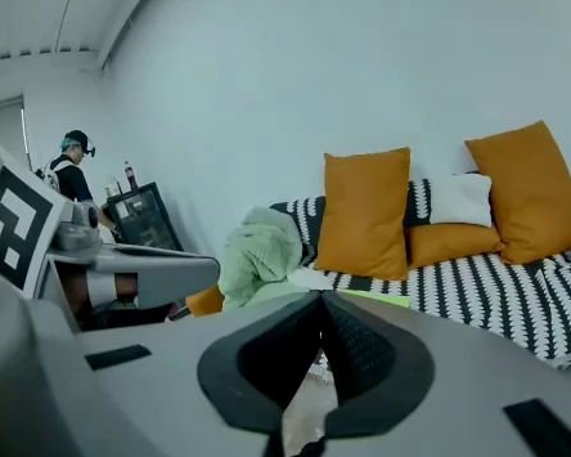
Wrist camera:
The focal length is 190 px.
**Question:** Tell me how far into the scene point (x=333, y=255) sits, measured from the camera. [centimetres] Use a full sentence.
**Answer:** The camera sees point (x=333, y=255) at a depth of 77.9 centimeters.

**Question:** Estimate the distance from the camera to point (x=210, y=79). [centimetres] Use a full sentence.
**Answer:** The z-distance from the camera to point (x=210, y=79) is 100.7 centimeters.

**Question:** What's the distance from my viewpoint to point (x=167, y=103)? [centimetres] Use a full sentence.
**Answer:** Point (x=167, y=103) sits 128.9 centimeters from the camera.

**Question:** Quick one: depth of point (x=305, y=50)? [centimetres] Use a full sentence.
**Answer:** Relative to the camera, point (x=305, y=50) sits at a depth of 68.7 centimeters.

**Question:** So how far away from us is point (x=139, y=191) in this picture? [centimetres] Use a full sentence.
**Answer:** Relative to the camera, point (x=139, y=191) sits at a depth of 128.4 centimeters.

**Question:** depth from camera for point (x=239, y=31)
[centimetres] Use a full sentence.
**Answer:** Point (x=239, y=31) sits 77.2 centimeters from the camera.

